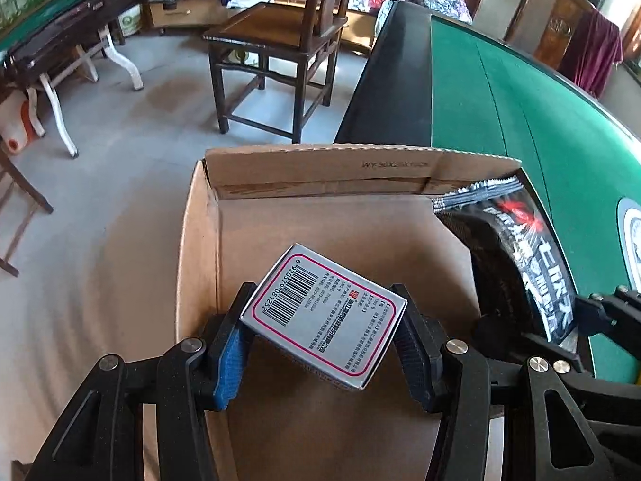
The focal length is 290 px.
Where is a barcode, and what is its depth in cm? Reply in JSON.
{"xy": [290, 296], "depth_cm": 9.1}
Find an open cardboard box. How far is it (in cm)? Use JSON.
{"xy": [321, 177], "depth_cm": 14.8}
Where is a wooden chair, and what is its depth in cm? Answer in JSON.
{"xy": [287, 30], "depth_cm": 84.9}
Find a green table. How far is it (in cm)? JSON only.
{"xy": [516, 102], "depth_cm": 29.7}
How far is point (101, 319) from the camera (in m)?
0.767
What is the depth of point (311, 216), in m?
0.155
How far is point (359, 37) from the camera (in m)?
1.552
